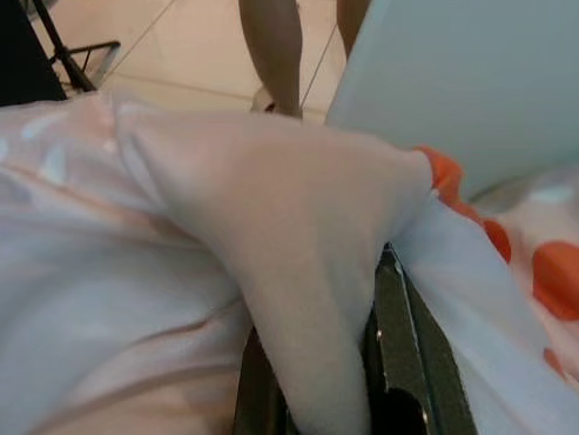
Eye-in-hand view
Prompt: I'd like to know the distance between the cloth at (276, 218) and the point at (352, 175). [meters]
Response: Approx. 0.020 meters.

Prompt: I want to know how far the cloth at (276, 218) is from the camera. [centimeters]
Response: Approx. 7.0 centimeters.

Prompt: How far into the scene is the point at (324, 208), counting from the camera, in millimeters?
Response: Approx. 73 millimeters.

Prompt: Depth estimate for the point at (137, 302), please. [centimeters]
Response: Approx. 11.1 centimeters.

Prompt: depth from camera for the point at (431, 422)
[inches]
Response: Approx. 2.5 inches.

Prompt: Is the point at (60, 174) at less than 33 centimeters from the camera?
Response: Yes.

